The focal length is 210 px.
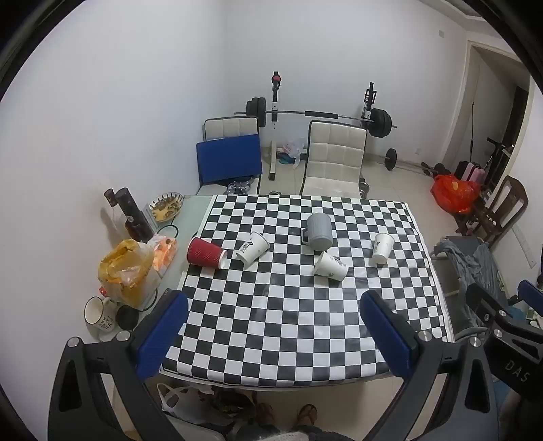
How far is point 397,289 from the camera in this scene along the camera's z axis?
579mm

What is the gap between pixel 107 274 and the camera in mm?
369

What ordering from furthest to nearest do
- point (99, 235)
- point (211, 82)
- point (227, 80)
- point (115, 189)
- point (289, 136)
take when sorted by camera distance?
point (289, 136), point (227, 80), point (211, 82), point (115, 189), point (99, 235)

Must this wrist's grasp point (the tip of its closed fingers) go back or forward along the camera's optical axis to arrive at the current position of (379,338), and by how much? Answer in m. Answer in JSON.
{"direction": "back", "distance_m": 0.043}

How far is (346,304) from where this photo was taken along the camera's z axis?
1.837 ft

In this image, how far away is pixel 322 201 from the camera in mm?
856

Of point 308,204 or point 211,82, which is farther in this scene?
point 211,82

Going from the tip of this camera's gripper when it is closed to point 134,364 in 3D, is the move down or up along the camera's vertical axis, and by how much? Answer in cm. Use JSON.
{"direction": "down", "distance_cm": 2.2}

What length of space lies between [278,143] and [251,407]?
2.560 meters

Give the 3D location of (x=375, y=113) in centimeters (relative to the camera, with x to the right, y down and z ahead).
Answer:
(107.0, -122.7, 174.4)

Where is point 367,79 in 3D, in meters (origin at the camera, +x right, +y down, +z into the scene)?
(1.047, -1.688, 1.702)

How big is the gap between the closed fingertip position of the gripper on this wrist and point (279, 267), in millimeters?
525

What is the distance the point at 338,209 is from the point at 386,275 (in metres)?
0.334

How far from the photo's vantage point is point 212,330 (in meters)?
0.510

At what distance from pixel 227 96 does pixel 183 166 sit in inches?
48.26

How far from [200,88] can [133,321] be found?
1.433 metres

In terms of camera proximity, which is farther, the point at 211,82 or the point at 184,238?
the point at 211,82

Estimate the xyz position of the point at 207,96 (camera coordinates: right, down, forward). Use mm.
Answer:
(-511, -1038, 1320)

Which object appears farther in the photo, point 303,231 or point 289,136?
point 289,136

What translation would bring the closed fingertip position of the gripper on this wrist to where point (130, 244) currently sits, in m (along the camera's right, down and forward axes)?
(-0.340, -0.001, 0.279)

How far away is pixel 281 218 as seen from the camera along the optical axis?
0.790 m

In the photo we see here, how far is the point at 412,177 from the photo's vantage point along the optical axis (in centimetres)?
234.8

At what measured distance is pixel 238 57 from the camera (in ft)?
5.237

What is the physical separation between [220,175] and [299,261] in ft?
3.323

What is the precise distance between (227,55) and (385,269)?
2.266 metres

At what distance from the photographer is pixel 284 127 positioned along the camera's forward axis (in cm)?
224.7

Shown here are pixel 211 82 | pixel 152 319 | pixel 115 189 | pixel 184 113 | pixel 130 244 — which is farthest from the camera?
pixel 211 82
